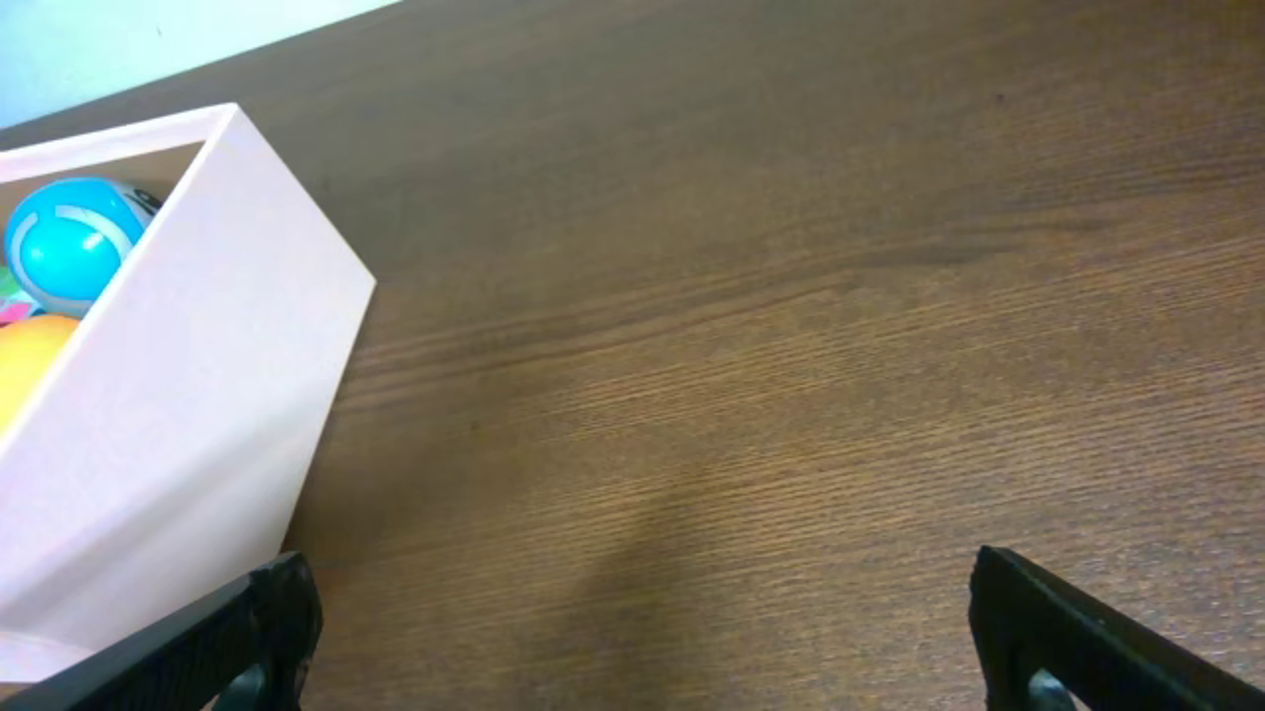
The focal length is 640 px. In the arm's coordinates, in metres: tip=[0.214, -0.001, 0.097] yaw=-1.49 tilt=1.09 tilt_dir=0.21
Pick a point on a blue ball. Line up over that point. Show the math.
Blue ball: at (82, 220)
Where the gripper would land: (715, 706)
Gap right in the image ~ -0.222 m
Gap up in the image ~ 0.156 m
Image right, in the arm's axes = (cos(yaw), sin(yaw)) = (cos(-1.49), sin(-1.49)) = (0.081, -0.997)
Image up, in the arm's axes = (-sin(yaw), cos(yaw)) = (0.997, 0.081)
Move = gap right * image right + gap up * image up = -0.222 * (0.081, -0.997) + 0.156 * (0.997, 0.081) = (0.138, 0.234) m
New position = tip + move = (0.214, -0.001) + (0.138, 0.234) = (0.352, 0.233) m
Length of the move = sqrt(0.138**2 + 0.234**2) = 0.272 m
Lined up before the move (within 0.02 m)? 0.272 >= 0.02, so no
